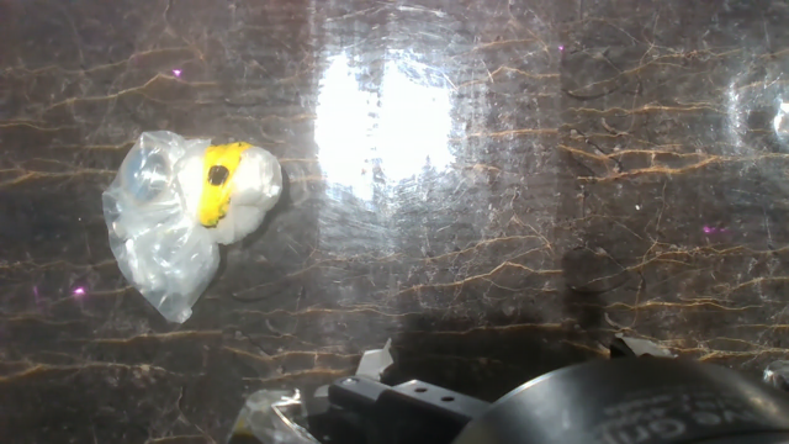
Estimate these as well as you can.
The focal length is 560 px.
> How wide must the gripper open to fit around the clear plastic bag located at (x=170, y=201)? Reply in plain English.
My estimate is 94mm.
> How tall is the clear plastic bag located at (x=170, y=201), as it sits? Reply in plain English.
It stands 63mm high.
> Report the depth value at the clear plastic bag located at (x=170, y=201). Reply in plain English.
That's 380mm.
